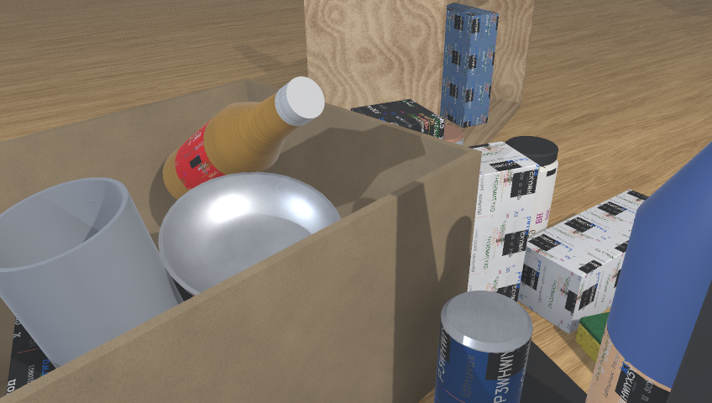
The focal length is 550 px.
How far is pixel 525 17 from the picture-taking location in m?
1.080

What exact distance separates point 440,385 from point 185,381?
0.710ft

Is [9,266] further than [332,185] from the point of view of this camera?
No

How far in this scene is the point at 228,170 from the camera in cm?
44.1

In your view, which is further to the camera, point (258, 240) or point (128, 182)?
point (128, 182)

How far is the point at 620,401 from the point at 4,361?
0.512m

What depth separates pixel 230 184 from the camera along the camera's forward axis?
1.432 feet

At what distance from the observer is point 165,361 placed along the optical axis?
25.8cm

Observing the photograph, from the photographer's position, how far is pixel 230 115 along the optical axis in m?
0.422

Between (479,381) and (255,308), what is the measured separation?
0.603 feet

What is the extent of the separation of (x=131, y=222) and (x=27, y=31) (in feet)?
6.687

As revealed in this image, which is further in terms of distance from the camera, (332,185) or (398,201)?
(332,185)

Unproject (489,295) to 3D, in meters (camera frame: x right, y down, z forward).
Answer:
(0.102, 0.072, 0.418)

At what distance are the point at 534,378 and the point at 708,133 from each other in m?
0.777

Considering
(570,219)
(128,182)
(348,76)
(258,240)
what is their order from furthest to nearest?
1. (348,76)
2. (570,219)
3. (128,182)
4. (258,240)

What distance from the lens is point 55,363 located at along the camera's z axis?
0.337 meters

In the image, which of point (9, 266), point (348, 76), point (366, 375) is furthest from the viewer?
point (348, 76)

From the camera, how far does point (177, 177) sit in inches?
19.99

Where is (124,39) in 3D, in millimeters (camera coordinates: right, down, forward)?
(-773, -543, 1822)

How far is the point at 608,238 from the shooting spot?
22.70 inches

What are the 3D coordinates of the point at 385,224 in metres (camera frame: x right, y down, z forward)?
(0.019, 0.015, 0.354)

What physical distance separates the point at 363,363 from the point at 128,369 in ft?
0.610

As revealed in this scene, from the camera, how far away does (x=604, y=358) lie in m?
0.337
